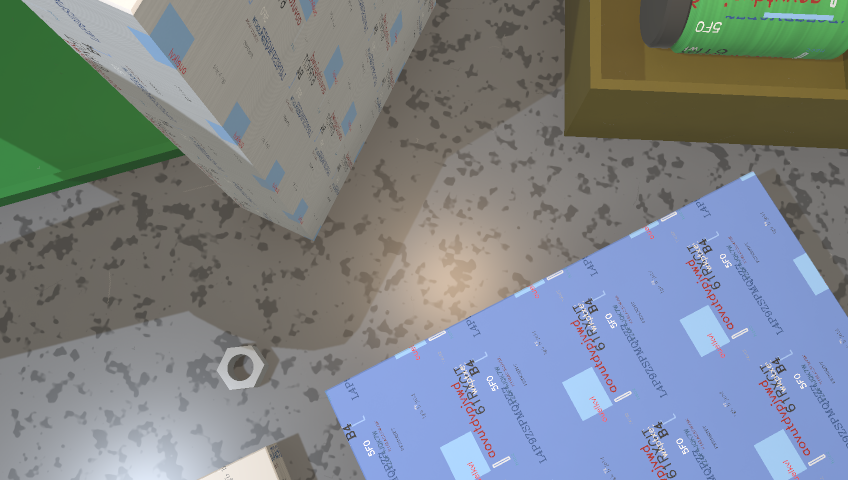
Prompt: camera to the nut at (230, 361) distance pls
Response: 41.2 cm

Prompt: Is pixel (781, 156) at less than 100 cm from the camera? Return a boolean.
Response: true

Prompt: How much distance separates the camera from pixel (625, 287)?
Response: 37.7 cm

